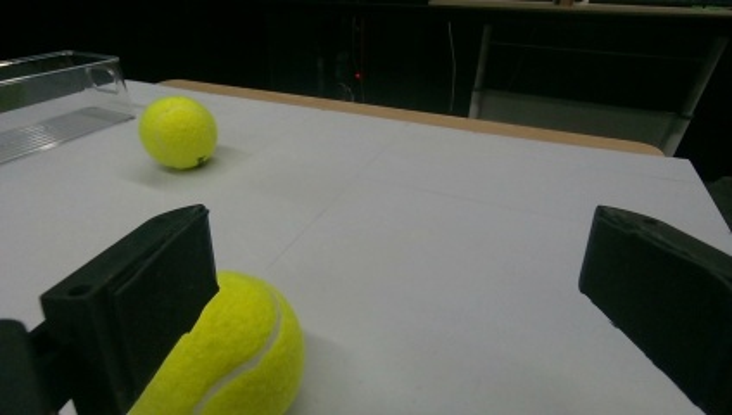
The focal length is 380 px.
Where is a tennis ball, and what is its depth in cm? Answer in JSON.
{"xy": [176, 130], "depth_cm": 31.6}
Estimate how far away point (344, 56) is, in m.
1.905
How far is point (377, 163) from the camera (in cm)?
35.9
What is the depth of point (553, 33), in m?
1.342
